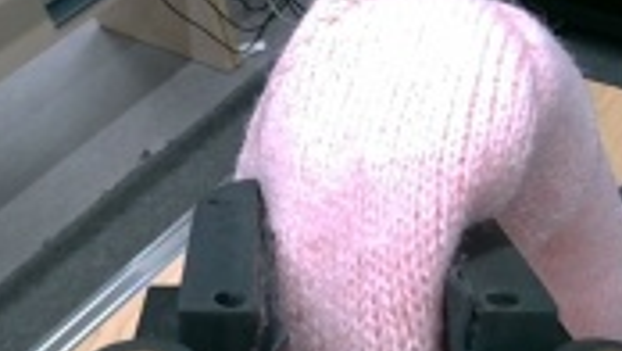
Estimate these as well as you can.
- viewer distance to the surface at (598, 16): 1.60 m
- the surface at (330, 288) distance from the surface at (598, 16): 1.64 m
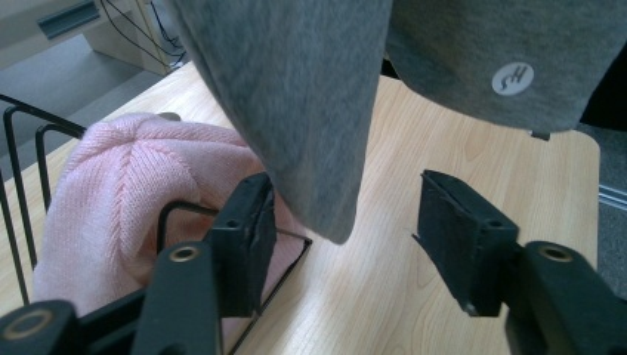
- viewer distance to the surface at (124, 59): 1.63 m
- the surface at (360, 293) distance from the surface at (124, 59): 1.83 m
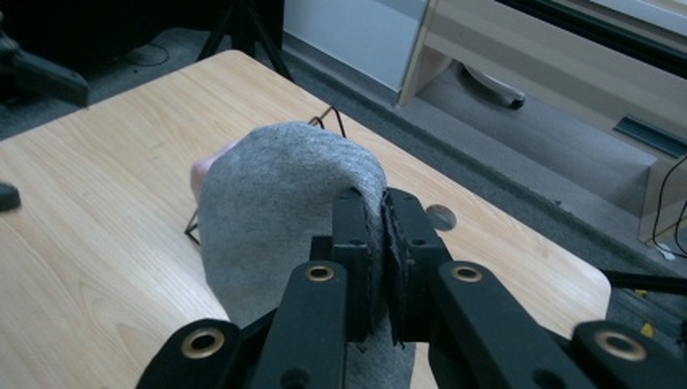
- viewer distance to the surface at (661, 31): 1.00 m
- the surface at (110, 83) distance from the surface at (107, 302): 1.44 m
